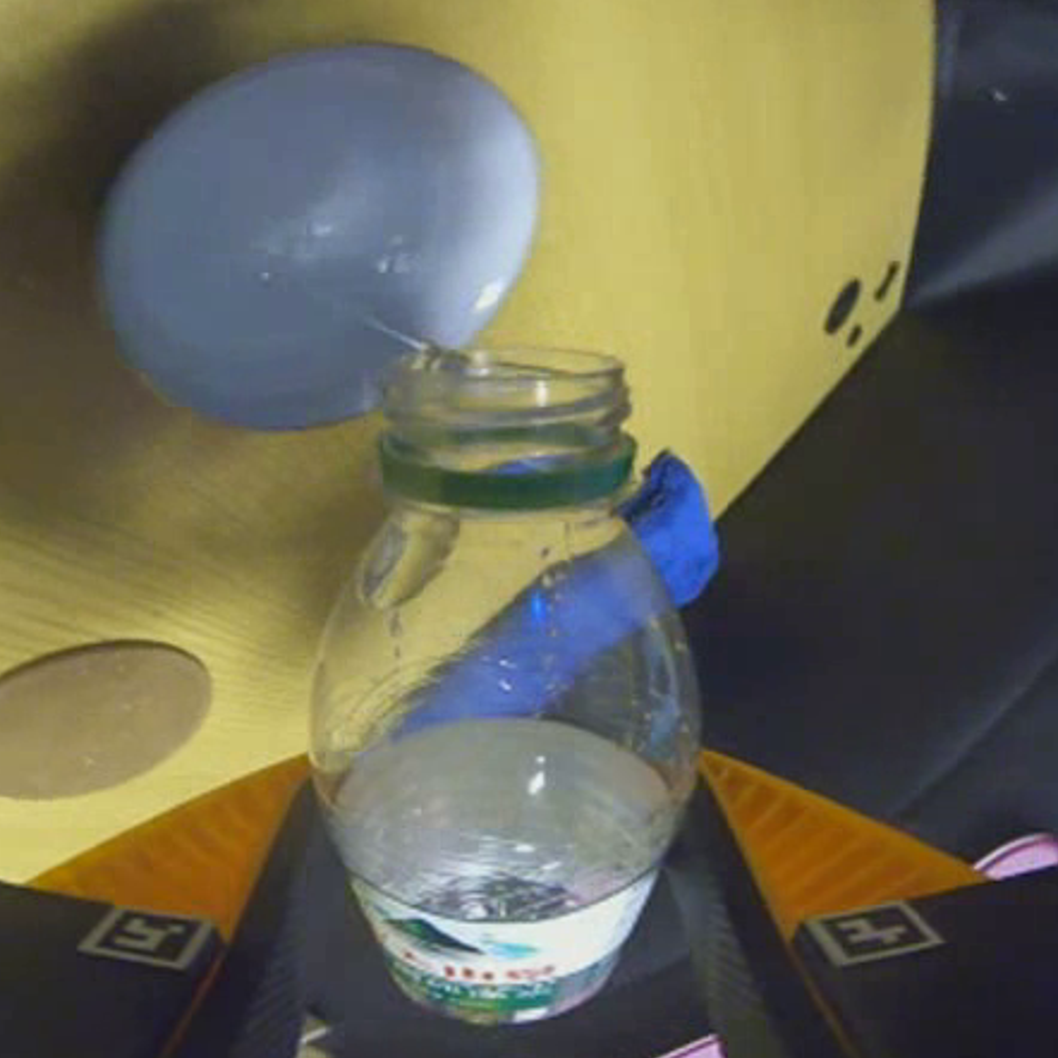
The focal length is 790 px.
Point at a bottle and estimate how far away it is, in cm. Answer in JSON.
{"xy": [503, 755], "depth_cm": 10.5}
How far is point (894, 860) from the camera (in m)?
0.10
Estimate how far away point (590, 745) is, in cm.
10.7
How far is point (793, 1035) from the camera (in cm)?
6.4
